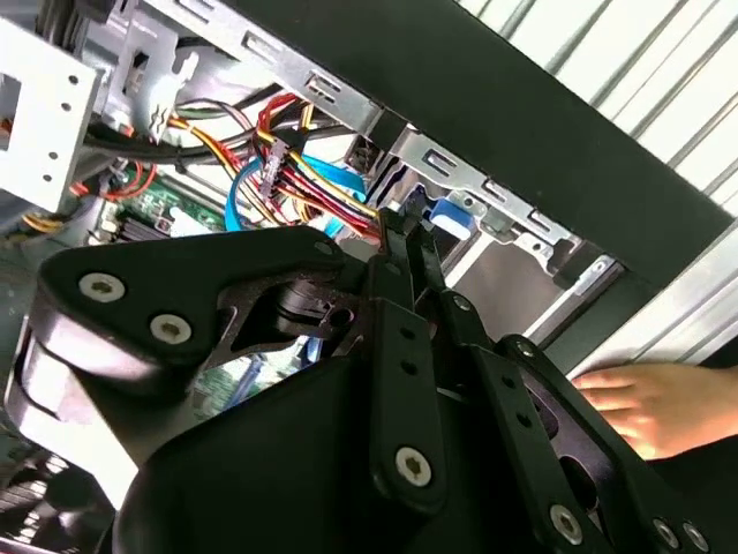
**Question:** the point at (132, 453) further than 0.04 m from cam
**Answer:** Yes.

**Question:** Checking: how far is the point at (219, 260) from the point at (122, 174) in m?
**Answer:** That's roughly 0.272 m.

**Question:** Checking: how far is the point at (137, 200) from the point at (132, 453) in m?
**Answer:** It's about 0.305 m.

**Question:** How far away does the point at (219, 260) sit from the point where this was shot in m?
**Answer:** 0.091 m or so.

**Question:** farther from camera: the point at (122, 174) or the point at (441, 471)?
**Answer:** The point at (122, 174) is more distant.

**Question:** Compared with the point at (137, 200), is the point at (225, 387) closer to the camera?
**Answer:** No.

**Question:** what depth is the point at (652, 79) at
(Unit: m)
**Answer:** Around 0.302 m.

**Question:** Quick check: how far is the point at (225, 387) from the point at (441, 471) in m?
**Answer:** Around 0.387 m.

